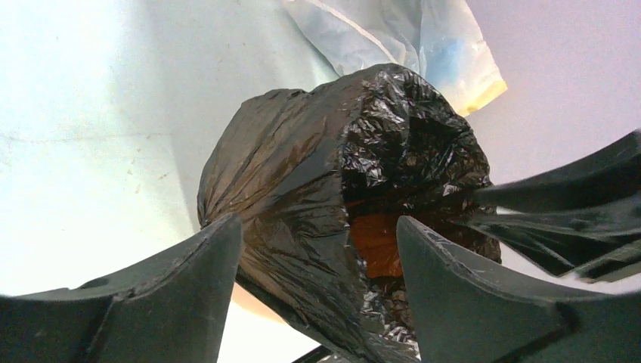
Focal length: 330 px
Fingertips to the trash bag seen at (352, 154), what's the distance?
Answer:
The gap is 159 mm.
